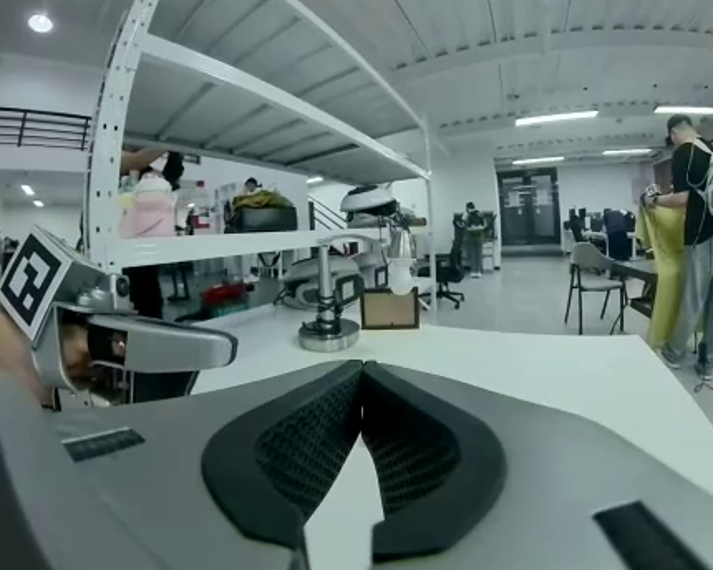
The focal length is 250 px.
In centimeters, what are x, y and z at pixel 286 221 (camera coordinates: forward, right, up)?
(105.2, -31.2, 27.3)

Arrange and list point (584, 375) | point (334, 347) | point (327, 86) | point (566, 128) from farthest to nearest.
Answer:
point (566, 128) → point (327, 86) → point (334, 347) → point (584, 375)

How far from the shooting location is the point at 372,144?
102.2 cm

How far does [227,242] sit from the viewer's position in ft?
1.70

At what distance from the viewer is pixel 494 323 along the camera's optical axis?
2318mm

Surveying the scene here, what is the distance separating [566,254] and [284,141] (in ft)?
16.86

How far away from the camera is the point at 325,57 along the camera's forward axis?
33.11 inches

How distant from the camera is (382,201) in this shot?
123.7cm

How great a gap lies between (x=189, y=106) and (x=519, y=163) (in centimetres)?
519.4

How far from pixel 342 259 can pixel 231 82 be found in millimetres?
908

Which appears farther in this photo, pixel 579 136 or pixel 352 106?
pixel 579 136

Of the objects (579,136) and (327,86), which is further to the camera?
(579,136)

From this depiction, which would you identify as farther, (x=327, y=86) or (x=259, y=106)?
(x=327, y=86)

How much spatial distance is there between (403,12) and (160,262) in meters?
2.51

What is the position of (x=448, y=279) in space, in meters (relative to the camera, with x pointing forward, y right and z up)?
(3.000, 1.135, 0.050)

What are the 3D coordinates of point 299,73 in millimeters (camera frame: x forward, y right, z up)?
(957, -303, 1037)

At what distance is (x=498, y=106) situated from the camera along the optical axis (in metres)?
2.91

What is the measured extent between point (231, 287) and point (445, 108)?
12.534 ft

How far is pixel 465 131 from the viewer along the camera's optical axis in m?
3.60

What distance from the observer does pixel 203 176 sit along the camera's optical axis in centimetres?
436.2

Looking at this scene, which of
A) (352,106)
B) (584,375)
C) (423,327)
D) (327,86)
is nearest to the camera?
(584,375)

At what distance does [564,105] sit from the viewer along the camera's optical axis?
251.3 centimetres

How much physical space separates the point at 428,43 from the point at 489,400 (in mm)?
2960
